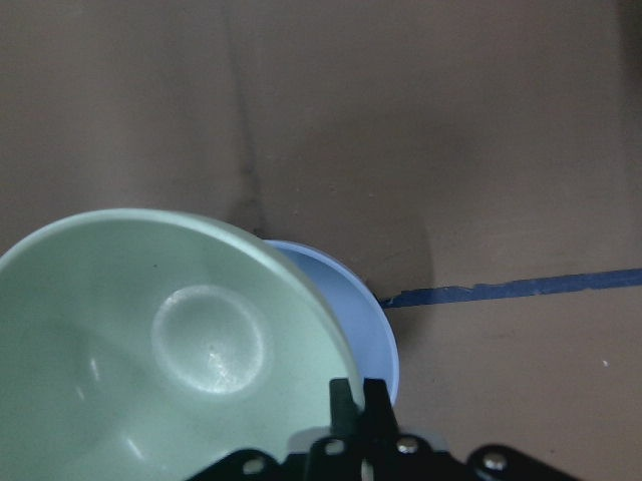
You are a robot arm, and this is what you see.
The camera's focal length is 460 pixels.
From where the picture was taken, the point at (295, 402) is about 0.18 m away.
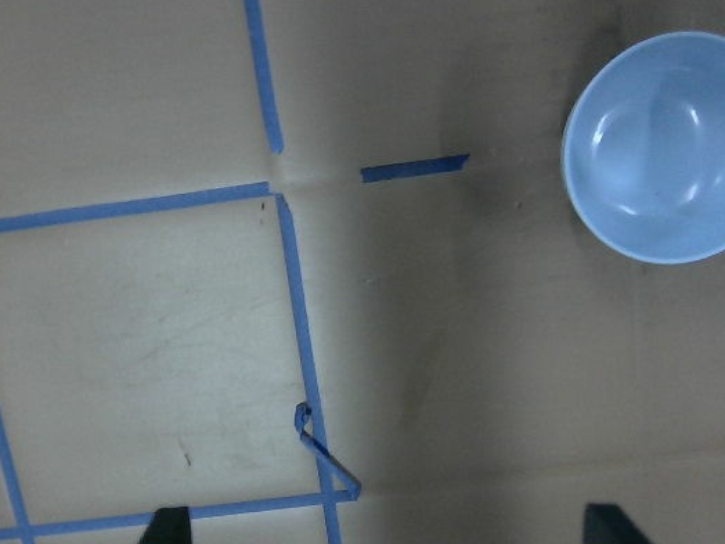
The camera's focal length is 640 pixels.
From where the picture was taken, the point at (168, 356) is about 0.46 m away.
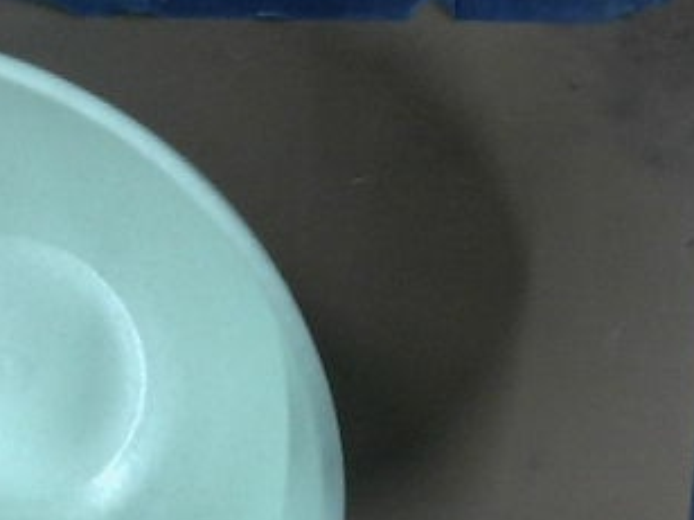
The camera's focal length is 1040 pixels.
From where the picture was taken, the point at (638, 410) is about 0.21 m away.
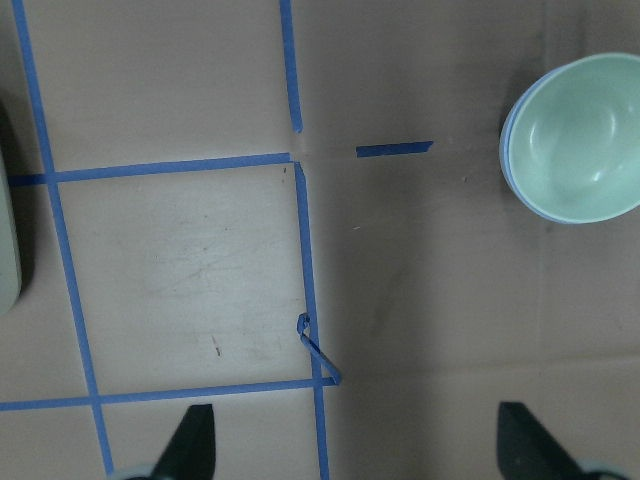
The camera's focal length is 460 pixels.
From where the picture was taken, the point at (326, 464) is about 0.52 m away.
